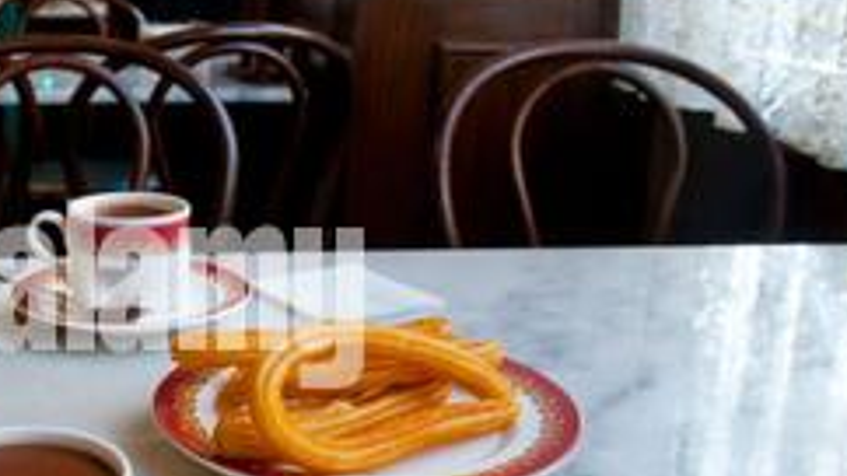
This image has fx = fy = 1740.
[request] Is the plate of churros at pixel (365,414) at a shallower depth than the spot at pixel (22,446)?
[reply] No
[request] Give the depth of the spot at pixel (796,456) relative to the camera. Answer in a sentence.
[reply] The camera is 30.5in from the spot at pixel (796,456).
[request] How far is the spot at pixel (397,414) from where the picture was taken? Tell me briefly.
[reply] Around 29.7in.
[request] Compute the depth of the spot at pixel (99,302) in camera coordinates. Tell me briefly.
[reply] 36.9in from the camera.
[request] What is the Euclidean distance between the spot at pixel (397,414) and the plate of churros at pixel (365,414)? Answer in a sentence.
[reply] They're about 0.6in apart.
